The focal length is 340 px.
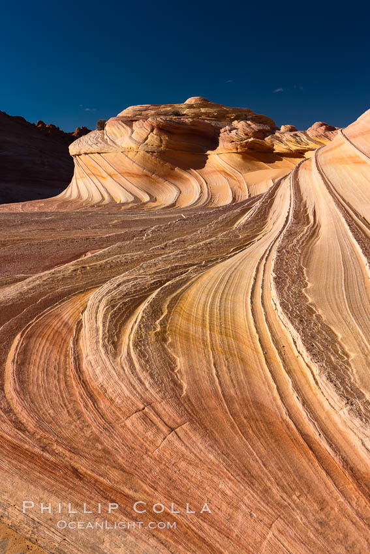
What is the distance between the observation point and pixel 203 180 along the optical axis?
14711 millimetres

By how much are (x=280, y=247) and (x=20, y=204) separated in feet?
34.8

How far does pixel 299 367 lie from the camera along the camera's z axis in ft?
9.17

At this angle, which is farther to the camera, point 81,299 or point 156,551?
point 81,299

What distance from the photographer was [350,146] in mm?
10344

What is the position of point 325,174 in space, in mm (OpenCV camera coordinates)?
(4065, -2959, 9727)

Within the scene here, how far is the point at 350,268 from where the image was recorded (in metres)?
4.56

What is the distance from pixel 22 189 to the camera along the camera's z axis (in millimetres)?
26891

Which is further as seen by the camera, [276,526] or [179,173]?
[179,173]

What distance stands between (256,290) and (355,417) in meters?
2.07

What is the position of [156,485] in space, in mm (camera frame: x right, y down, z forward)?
(-168, 1256, 2016)

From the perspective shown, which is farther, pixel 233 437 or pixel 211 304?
pixel 211 304

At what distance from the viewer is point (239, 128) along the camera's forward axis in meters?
17.8

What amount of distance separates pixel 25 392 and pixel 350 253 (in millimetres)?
4637

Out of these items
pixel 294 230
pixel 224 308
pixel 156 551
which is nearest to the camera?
pixel 156 551

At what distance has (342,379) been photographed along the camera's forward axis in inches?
102

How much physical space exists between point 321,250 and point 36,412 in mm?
4587

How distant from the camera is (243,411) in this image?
2.43 metres

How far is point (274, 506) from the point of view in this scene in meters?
1.89

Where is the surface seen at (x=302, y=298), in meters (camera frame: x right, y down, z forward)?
(1.34, 0.24, 3.82)

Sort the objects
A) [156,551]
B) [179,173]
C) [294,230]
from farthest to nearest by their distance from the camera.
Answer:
[179,173] > [294,230] > [156,551]

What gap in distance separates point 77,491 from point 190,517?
688mm

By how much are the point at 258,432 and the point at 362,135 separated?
36.3 ft
